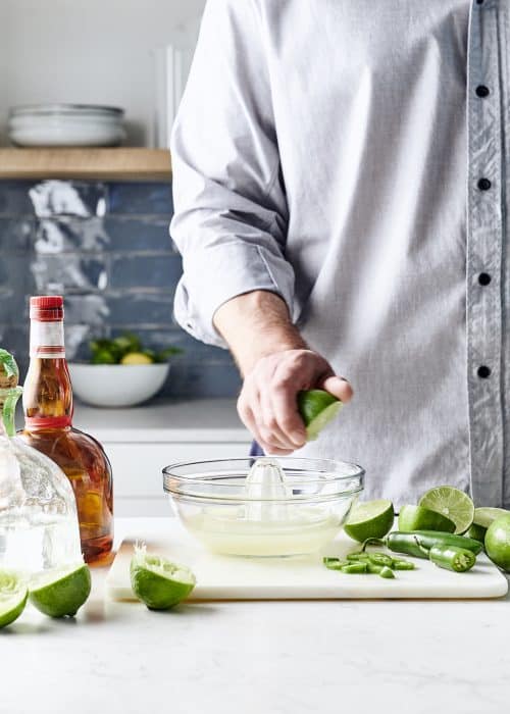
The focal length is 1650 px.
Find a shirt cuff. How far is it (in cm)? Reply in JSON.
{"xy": [227, 284], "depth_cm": 200.2}
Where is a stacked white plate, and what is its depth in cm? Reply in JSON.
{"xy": [65, 125], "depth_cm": 320.9}
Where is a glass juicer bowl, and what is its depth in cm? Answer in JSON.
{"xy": [263, 503], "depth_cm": 161.4}
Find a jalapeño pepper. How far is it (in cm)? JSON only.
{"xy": [427, 542], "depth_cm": 164.6}
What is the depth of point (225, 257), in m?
2.02
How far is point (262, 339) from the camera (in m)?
1.88
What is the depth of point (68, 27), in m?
3.51
